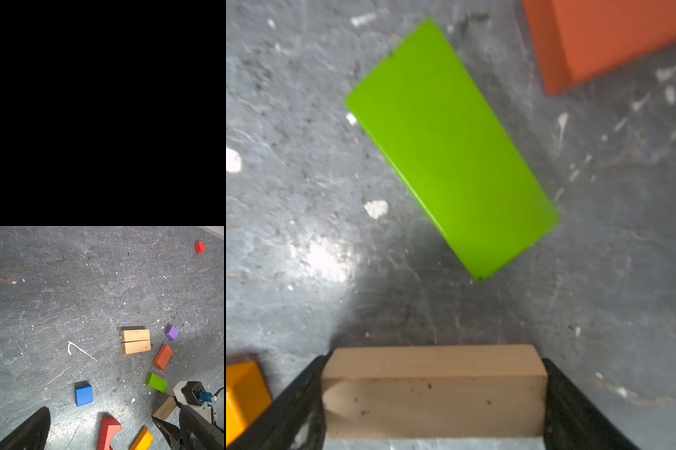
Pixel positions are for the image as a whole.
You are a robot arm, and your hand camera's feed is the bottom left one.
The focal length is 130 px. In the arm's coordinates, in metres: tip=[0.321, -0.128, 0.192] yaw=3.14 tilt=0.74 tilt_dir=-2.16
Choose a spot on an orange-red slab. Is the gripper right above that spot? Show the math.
Orange-red slab: pixel (163, 357)
Going straight down, the gripper lands at: (71, 378)
Gap right in the picture ≈ 0.229 m
Gap up in the picture ≈ 0.037 m
Picture right, in the arm's axes = (cos(yaw), sin(yaw)) = (cos(3.14), sin(3.14)) = (-1.000, 0.002)
Picture up, in the arm's axes = (-sin(yaw), cos(yaw)) = (-0.002, -1.000)
Move = gap right · picture right + gap up · picture up = 0.229 · (-1.000, 0.002) + 0.037 · (-0.002, -1.000) = (-0.229, -0.037) m
Target = tip + move = (0.321, -0.128) + (-0.229, -0.037) = (0.092, -0.165) m
Distance to move = √((-0.229)² + (-0.037)²) = 0.232 m
Lined up (within 0.02 m)? 0.232 ≥ 0.02, so no
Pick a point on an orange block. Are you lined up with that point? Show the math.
Orange block: pixel (141, 444)
Going straight down, the gripper lands at: (71, 378)
Gap right in the picture ≈ 0.156 m
Gap up in the picture ≈ -0.146 m
Picture right, in the arm's axes = (cos(yaw), sin(yaw)) = (cos(3.14), sin(3.14)) = (-1.000, 0.002)
Picture up, in the arm's axes = (-sin(yaw), cos(yaw)) = (-0.002, -1.000)
Move = gap right · picture right + gap up · picture up = 0.156 · (-1.000, 0.002) + (-0.146) · (-0.002, -1.000) = (-0.156, 0.146) m
Target = tip + move = (0.321, -0.128) + (-0.156, 0.146) = (0.165, 0.018) m
Distance to move = √((-0.156)² + 0.146²) = 0.214 m
Lined up (within 0.02 m)? 0.214 ≥ 0.02, so no
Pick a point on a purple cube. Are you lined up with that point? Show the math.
Purple cube: pixel (171, 332)
Going straight down, the gripper lands at: (71, 378)
Gap right in the picture ≈ 0.261 m
Gap up in the picture ≈ 0.100 m
Picture right, in the arm's axes = (cos(yaw), sin(yaw)) = (cos(3.14), sin(3.14)) = (-1.000, 0.002)
Picture up, in the arm's axes = (-sin(yaw), cos(yaw)) = (-0.002, -1.000)
Move = gap right · picture right + gap up · picture up = 0.261 · (-1.000, 0.002) + 0.100 · (-0.002, -1.000) = (-0.261, -0.099) m
Target = tip + move = (0.321, -0.128) + (-0.261, -0.099) = (0.060, -0.227) m
Distance to move = √((-0.261)² + (-0.099)²) = 0.279 m
Lined up (within 0.02 m)? 0.279 ≥ 0.02, so no
